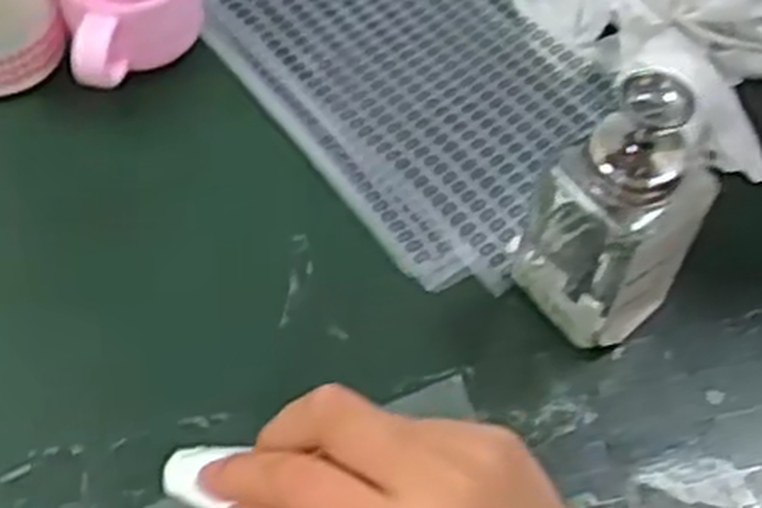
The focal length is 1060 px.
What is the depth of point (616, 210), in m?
0.389
